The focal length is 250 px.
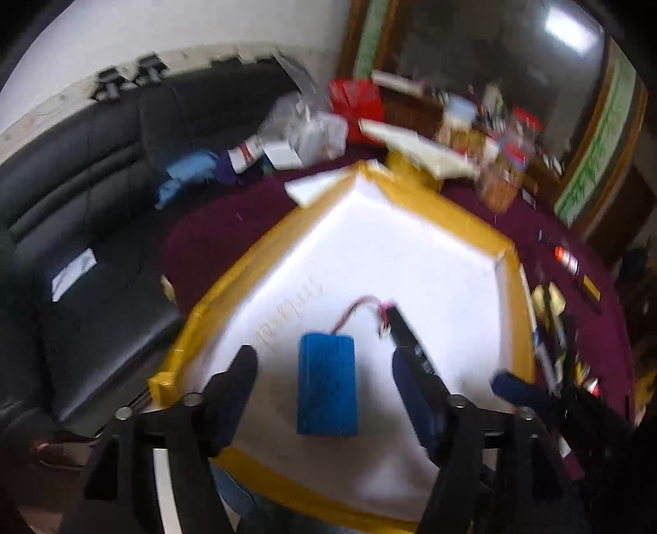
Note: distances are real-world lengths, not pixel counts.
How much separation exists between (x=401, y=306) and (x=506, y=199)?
15.29 inches

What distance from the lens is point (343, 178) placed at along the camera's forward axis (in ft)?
0.836

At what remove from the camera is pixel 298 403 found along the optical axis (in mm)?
135

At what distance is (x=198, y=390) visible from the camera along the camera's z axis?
5.29 inches

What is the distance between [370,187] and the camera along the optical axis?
0.310 m

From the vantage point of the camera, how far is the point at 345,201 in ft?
0.941

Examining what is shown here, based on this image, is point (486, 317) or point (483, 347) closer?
point (483, 347)

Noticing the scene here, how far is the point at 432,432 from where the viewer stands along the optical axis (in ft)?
0.219

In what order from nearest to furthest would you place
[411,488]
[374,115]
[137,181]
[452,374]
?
[411,488] → [452,374] → [137,181] → [374,115]

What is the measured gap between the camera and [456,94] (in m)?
0.989

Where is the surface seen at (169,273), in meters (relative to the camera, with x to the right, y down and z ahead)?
(-0.144, -0.009, 0.202)

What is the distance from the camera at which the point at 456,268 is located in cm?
26.2

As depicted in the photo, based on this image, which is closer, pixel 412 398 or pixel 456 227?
pixel 412 398

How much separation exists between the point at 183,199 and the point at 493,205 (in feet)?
3.110

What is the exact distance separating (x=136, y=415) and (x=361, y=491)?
0.128 metres

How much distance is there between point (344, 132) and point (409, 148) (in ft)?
2.647

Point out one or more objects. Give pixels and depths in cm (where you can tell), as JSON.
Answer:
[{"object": "blue battery pack", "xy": [327, 384], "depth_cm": 13.9}, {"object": "black sofa", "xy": [82, 173]}]

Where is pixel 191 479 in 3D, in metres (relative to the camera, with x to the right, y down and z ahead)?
(-0.033, 0.049, 0.042)
